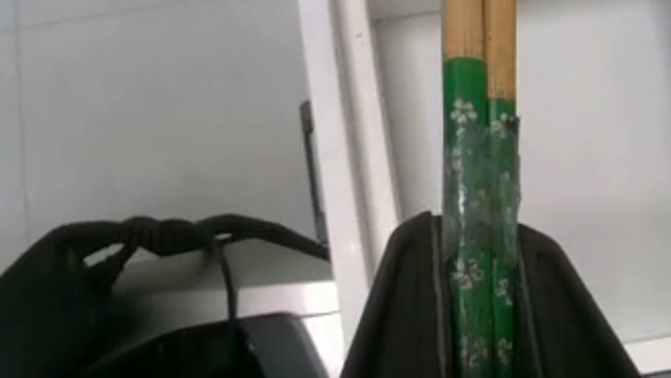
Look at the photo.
> Does the point at (55, 11) sit beyond the 2.1m mark from the camera?
no
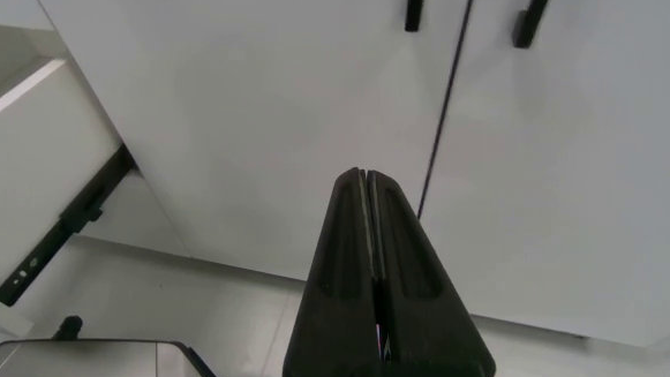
> Does the white cabinet doors at (315, 113) sit beyond the 0.5m mark from the camera?
no
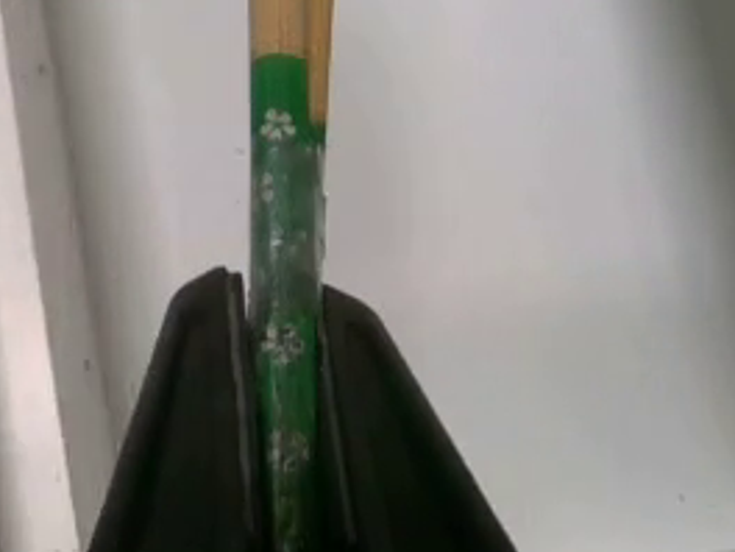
> Does the chopsticks at (285, 4) sit beyond the 0.07m mark from the camera?
yes
